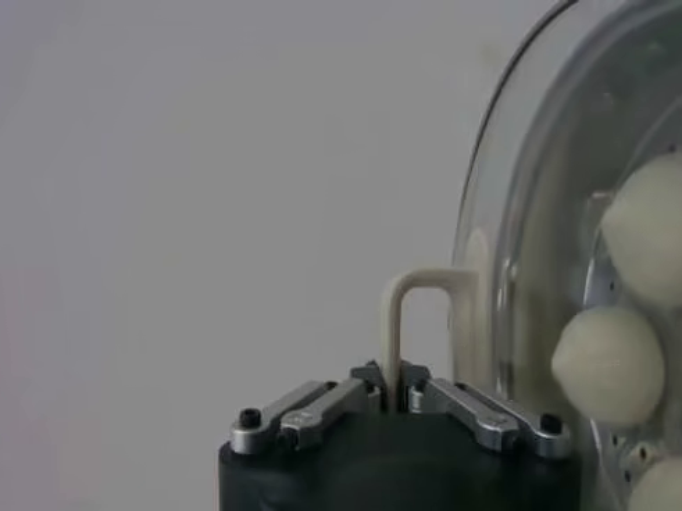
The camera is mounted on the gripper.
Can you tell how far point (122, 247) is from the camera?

55.0 centimeters

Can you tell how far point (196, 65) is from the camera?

58.1 centimeters

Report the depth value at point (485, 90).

57.2 centimeters

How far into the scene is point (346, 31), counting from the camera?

58.7 centimeters

